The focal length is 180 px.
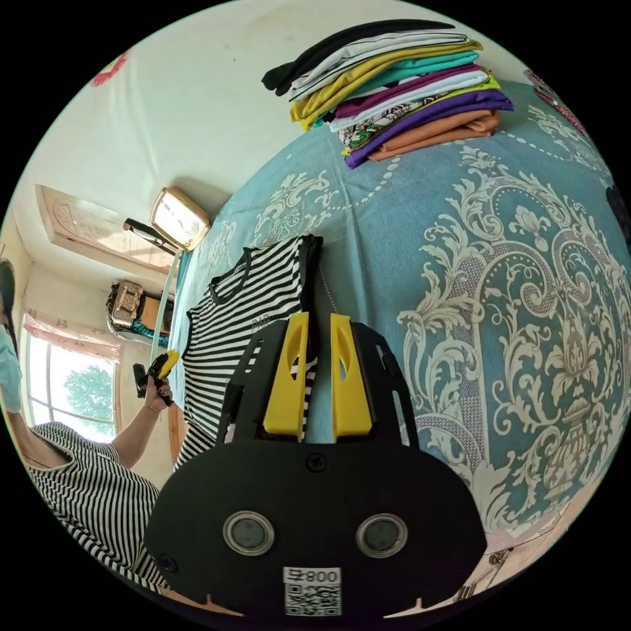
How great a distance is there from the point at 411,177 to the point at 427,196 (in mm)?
59

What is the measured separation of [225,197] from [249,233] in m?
0.607

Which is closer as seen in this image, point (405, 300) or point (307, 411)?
point (405, 300)

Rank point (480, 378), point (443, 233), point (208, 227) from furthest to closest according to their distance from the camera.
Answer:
1. point (208, 227)
2. point (443, 233)
3. point (480, 378)

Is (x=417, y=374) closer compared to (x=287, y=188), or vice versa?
(x=417, y=374)

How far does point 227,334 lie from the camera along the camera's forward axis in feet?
1.461

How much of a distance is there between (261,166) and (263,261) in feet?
2.214

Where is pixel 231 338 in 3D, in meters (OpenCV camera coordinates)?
(-0.218, 0.045, 0.427)

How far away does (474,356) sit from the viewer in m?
0.142

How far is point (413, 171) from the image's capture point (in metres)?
0.223

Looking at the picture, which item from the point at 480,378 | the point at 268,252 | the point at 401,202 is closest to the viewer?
the point at 480,378

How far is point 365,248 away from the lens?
0.831ft

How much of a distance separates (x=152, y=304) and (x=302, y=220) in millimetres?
2819

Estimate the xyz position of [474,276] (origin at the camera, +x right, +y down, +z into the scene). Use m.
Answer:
(0.171, -0.048, 0.155)

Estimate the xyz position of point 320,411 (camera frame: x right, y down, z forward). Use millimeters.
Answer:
(2, 123, 232)

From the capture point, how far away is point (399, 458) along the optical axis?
4.5cm

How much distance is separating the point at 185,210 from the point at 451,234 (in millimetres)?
1241

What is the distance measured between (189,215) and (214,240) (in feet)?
1.130

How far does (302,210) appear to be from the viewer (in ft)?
1.259

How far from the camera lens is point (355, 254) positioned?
0.855ft

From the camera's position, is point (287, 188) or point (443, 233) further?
point (287, 188)

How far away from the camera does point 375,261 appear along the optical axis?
23.8 centimetres

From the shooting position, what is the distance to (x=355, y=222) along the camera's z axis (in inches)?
10.89
